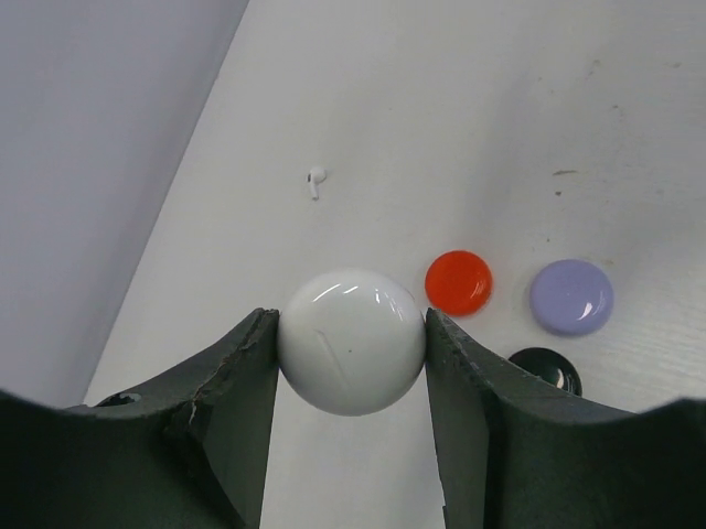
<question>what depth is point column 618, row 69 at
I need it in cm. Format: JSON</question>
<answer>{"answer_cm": 31.0}</answer>
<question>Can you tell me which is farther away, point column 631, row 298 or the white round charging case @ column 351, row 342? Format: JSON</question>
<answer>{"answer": "point column 631, row 298"}</answer>
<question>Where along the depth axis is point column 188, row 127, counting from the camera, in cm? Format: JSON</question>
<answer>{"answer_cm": 59.3}</answer>
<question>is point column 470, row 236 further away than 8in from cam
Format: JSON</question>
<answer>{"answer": true}</answer>
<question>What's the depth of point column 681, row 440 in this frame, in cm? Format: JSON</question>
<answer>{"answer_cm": 3.6}</answer>
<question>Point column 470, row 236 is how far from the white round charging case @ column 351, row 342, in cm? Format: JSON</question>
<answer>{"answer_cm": 23.0}</answer>
